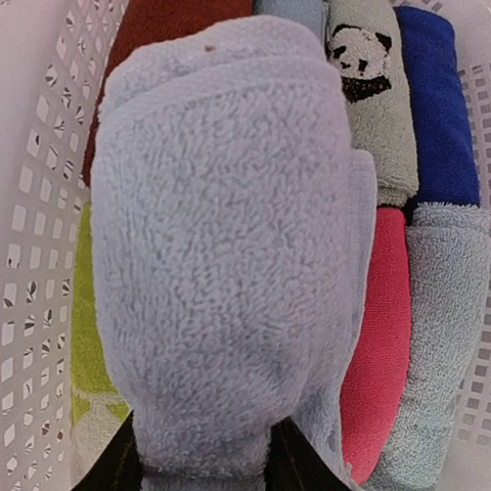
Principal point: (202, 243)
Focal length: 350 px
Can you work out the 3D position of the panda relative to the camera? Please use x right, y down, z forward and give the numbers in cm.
(8.1, -9.8, 14.8)
